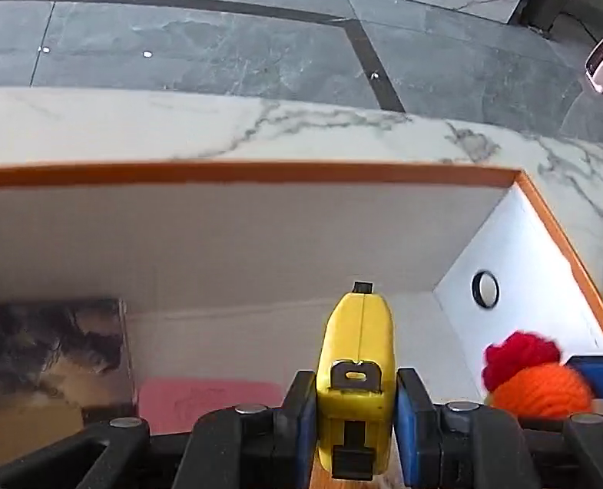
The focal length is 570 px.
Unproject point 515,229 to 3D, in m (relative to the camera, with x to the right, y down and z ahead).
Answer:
(0.115, -0.008, 0.294)

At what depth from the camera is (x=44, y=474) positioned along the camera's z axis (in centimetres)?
7.7

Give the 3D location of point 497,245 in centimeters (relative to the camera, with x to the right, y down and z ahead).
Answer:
(11.0, 0.0, 30.9)

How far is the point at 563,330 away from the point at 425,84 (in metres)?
1.18

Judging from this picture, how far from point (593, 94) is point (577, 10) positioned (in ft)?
2.23

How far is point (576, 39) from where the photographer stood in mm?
1928

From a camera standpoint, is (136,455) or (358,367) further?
(358,367)

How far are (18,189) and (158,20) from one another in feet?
3.76

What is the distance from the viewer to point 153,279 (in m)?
0.28

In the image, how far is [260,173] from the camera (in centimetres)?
23.9

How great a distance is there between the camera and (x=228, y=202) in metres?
0.25

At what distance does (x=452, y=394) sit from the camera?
1.061 feet

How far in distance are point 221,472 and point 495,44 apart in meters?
1.79

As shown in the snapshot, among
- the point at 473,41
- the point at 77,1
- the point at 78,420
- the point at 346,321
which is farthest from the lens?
the point at 473,41

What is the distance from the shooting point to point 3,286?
247mm

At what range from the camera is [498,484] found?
0.07 metres

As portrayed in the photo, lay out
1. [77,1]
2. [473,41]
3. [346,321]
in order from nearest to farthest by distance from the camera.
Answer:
[346,321], [77,1], [473,41]

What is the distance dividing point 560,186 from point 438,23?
1.27m

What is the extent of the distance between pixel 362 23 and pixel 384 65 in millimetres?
201

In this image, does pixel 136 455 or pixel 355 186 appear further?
pixel 355 186

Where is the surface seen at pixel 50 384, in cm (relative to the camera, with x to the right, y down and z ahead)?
(-11.6, 6.3, 23.9)

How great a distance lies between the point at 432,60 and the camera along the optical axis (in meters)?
1.44
